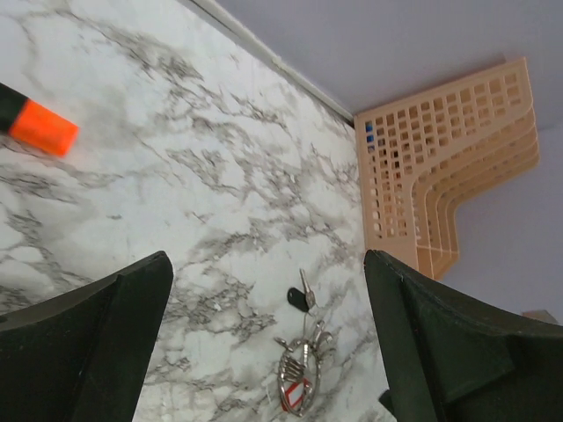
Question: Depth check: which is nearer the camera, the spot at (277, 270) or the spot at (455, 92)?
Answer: The spot at (277, 270), by the look of it.

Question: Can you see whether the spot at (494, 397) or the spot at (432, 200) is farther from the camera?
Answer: It's the spot at (432, 200).

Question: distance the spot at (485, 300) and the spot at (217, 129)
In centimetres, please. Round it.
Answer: About 73cm.

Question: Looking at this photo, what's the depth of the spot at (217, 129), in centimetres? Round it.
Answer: The spot at (217, 129) sits about 36cm away.

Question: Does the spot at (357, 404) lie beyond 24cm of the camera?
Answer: yep

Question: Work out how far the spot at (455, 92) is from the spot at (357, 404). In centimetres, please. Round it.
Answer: Close to 51cm.

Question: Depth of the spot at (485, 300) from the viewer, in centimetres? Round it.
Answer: Estimated at 78cm.

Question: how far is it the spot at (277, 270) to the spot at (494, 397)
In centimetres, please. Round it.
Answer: Around 35cm.

